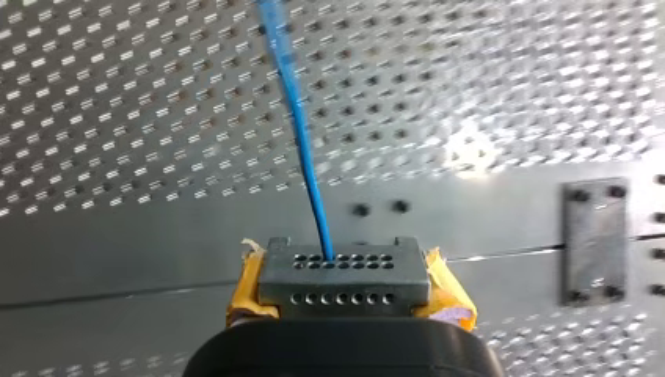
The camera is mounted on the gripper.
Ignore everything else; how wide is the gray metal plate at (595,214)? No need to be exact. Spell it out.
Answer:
two inches
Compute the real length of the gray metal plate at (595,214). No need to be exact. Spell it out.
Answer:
four inches
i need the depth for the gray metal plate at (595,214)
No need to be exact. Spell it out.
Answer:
fifteen inches
